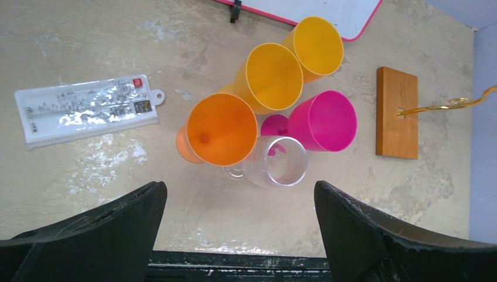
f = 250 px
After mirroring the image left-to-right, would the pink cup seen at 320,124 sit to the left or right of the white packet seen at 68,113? Left.
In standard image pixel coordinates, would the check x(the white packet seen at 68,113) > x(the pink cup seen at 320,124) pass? No.
